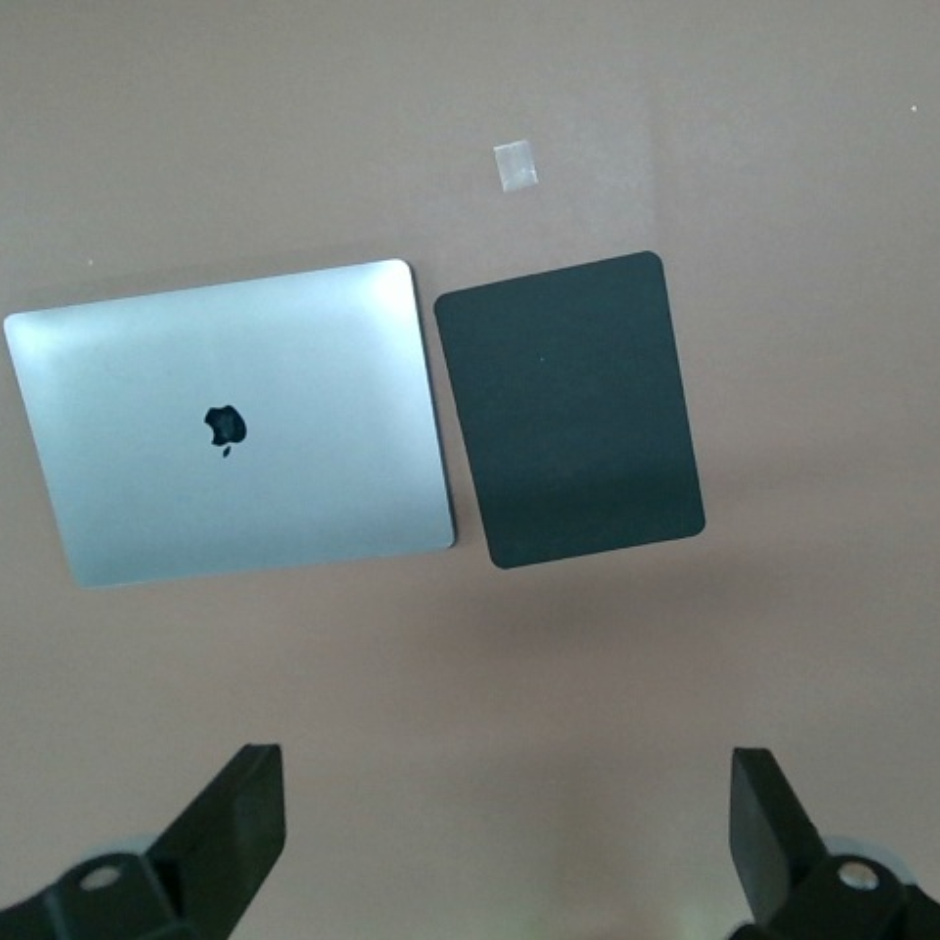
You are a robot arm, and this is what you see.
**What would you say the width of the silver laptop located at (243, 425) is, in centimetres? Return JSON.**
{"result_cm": 21.0}

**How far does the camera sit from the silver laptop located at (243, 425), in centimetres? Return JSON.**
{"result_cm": 55.0}

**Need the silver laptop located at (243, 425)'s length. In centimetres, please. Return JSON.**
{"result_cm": 30.2}

